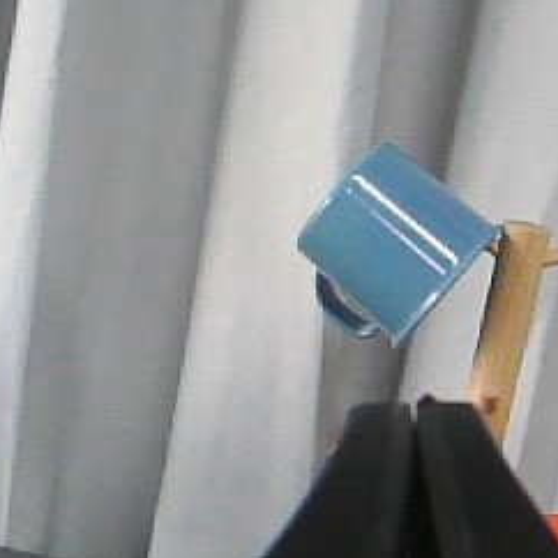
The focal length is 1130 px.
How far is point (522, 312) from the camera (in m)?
0.492
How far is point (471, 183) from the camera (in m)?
0.649
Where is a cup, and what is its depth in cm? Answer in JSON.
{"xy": [388, 238], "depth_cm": 48.8}
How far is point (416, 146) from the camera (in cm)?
67.3
